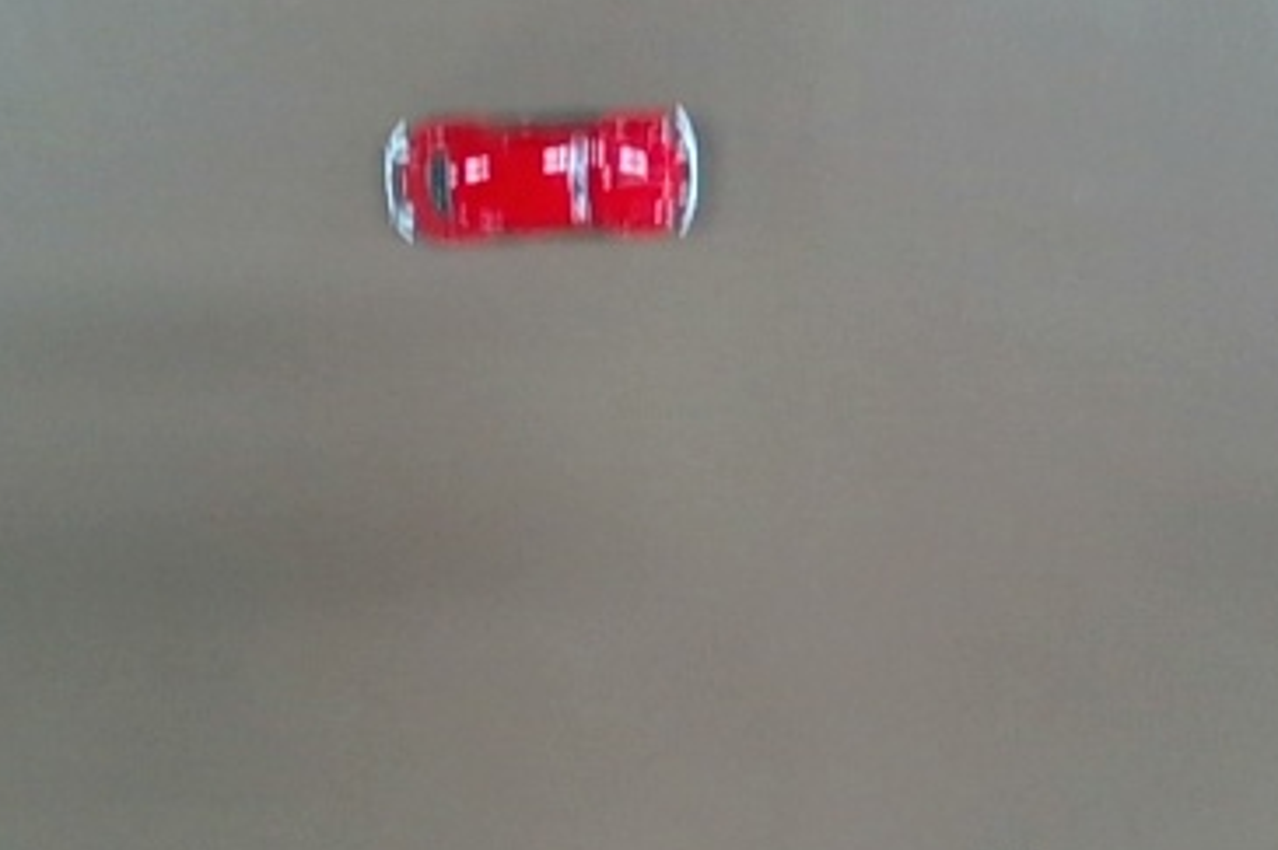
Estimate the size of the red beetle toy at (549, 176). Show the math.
Actual span ≈ 11.8 cm
Edge pixels: (386, 182), (694, 172)
Span in pixels = √((694 - 386)² + (182 - 172)²) = 308 px
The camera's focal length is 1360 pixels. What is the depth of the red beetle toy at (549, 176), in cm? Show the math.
Depth = focal length × actual span / span in pixels = 1360 × 11.8 / 308 = 52.1 cm
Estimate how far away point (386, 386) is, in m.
0.54
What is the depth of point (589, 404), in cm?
54.5
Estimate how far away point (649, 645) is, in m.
0.57
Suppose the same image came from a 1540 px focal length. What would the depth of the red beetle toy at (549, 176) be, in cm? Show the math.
Depth = focal length × actual span / span in pixels = 1540 × 11.8 / 308 = 59.0 cm
